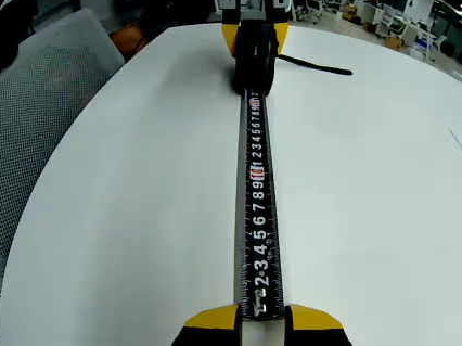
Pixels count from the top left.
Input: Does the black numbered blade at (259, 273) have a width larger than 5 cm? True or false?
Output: false
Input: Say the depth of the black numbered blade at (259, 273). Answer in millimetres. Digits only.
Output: 129
